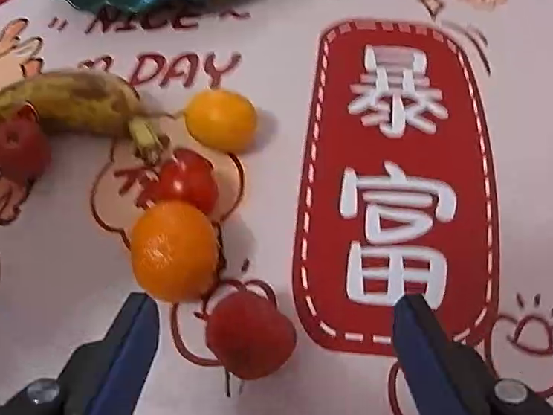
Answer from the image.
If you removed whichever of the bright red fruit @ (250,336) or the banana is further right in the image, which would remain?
the banana
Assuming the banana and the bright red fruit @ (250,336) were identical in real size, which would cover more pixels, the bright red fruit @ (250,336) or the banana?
the bright red fruit
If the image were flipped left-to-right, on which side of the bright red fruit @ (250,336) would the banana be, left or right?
right
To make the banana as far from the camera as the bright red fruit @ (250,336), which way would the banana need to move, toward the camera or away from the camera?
toward the camera
